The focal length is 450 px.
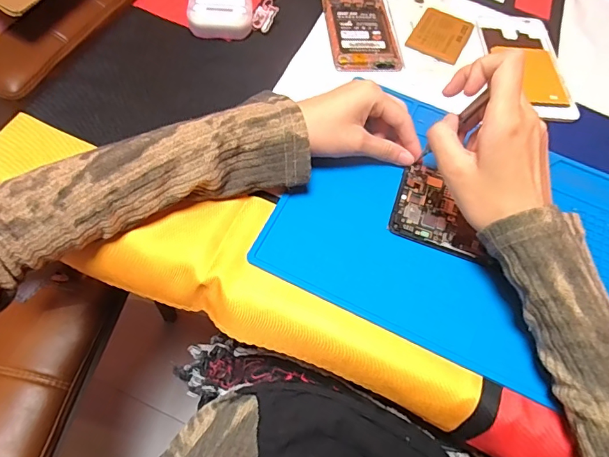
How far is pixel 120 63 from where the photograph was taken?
0.427m

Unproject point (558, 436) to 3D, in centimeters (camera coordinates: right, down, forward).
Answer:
(16.6, 13.7, 30.3)

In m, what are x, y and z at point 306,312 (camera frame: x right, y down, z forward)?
(0.001, 0.062, 0.332)

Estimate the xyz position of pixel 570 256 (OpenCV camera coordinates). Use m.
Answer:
(0.170, 0.018, 0.295)

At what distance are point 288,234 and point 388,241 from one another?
8.3 cm

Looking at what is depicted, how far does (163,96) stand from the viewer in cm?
42.2

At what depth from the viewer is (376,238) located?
0.372 meters

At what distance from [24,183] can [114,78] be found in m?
0.163

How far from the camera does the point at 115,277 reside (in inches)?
13.81

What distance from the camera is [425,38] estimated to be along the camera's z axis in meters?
0.476

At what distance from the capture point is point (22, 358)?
590mm

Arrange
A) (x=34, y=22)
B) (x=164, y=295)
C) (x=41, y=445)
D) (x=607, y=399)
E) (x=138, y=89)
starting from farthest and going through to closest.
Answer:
(x=34, y=22) → (x=41, y=445) → (x=138, y=89) → (x=164, y=295) → (x=607, y=399)

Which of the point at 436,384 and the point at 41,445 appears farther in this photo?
the point at 41,445

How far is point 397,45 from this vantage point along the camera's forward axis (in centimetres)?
47.2

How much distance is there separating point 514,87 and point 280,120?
0.519ft

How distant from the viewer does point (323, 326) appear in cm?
33.0

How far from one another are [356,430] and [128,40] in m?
0.421

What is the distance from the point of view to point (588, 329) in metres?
0.278

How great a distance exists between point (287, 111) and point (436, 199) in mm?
143

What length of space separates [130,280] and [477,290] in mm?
269

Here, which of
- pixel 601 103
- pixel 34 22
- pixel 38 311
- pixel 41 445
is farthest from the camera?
pixel 34 22

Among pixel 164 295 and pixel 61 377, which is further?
pixel 61 377

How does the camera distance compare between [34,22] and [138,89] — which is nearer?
[138,89]
